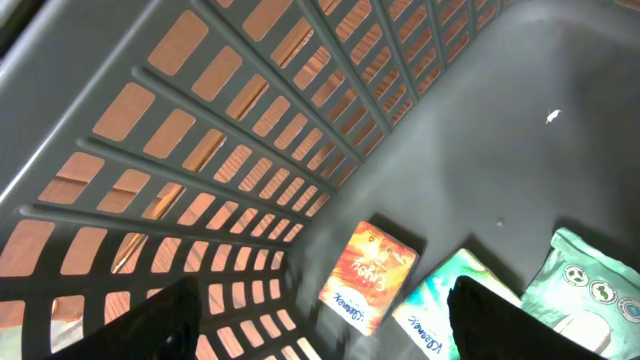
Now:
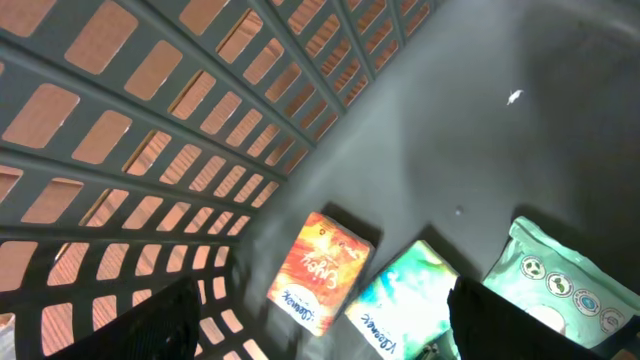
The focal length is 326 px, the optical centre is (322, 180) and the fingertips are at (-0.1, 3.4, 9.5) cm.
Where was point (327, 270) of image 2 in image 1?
[376, 274]
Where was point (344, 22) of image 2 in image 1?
[395, 53]
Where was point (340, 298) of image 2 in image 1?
[388, 300]
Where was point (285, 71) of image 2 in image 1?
[344, 96]
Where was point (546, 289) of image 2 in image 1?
[590, 296]
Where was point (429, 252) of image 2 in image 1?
[472, 259]
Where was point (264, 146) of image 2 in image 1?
[321, 161]
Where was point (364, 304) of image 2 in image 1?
[411, 306]
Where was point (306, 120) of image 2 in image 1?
[357, 138]
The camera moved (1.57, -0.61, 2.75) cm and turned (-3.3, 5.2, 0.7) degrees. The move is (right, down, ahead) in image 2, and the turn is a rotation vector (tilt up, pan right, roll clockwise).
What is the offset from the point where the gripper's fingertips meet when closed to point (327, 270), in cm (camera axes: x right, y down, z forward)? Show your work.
Match in image 1: (376, 274)
Lens distortion: small
Corrected for the turn = (376, 274) rotated by (3.3, -5.2, -0.7) degrees = (346, 253)
Parallax in x = 346 − 327 = 19 px
Pixels from centre = 346 − 322 = 24 px
Depth = (focal length × move right − pixels from centre × move ahead) ÷ parallax = (326 × 1.57 − 24 × 2.75) ÷ 19 = (511.82 − 66) ÷ 19 = 445.82 ÷ 19 = 23.5 cm
Right of the camera = (x − centre x) × depth ÷ focal length = (327 − 322) × 23.5 ÷ 326 = 0.4 cm
Down from the camera = (y − centre y) × depth ÷ focal length = (270 − 180) × 23.5 ÷ 326 = 6.5 cm
Offset = (right, down, depth) − fingertips = (0.4, 6.5, 23.5) − (-0.1, 3.4, 9.5) = (0.5, 3.1, 14.0) cm
Between the fingers? no
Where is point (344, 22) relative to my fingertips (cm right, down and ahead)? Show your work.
Match in image 1: (395, 53)
Lens distortion: small
Corrected for the turn = (395, 53) rotated by (3.3, -5.2, -0.7) degrees = (364, 32)
Parallax in x = 364 − 344 = 20 px
Pixels from centre = 364 − 322 = 42 px
Depth = (focal length × move right − pixels from centre × move ahead) ÷ parallax = (326 × 1.57 − 42 × 2.75) ÷ 20 = (511.82 − 115.5) ÷ 20 = 396.32 ÷ 20 = 19.8 cm
Right of the camera = (x − centre x) × depth ÷ focal length = (344 − 322) × 19.8 ÷ 326 = 1.3 cm
Down from the camera = (y − centre y) × depth ÷ focal length = (22 − 180) × 19.8 ÷ 326 = -9.6 cm
Offset = (right, down, depth) − fingertips = (1.3, -9.6, 19.8) − (-0.1, 3.4, 9.5) = (1.4, -13.0, 10.3) cm
Between the fingers? no
